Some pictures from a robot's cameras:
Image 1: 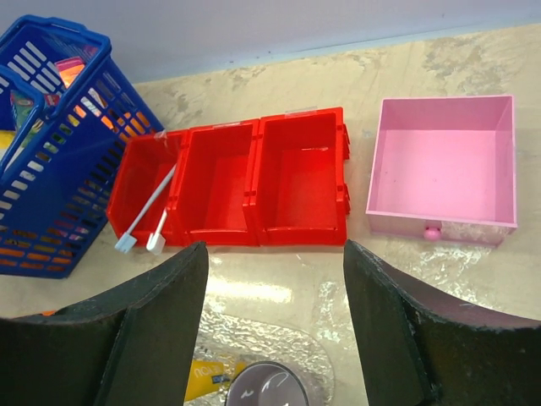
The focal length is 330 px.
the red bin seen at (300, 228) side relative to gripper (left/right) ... Right
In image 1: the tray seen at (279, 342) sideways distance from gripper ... Right by 0.004 m
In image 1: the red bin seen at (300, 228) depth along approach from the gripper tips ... 0.175 m
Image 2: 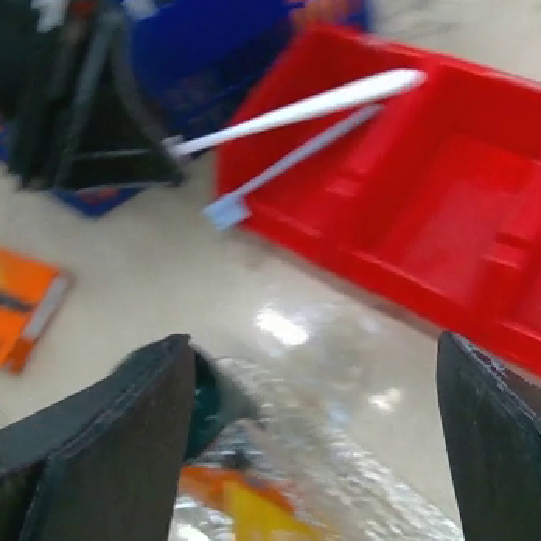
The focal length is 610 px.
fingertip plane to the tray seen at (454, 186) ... 0.288 m
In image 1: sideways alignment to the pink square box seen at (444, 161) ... Right by 0.228 m
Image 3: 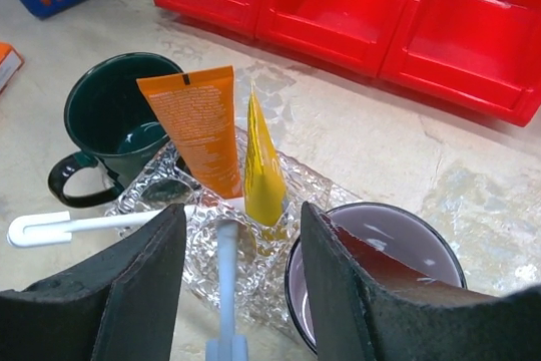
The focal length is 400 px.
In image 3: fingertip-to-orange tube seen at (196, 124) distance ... 0.077 m
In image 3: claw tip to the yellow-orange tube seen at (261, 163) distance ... 0.029 m
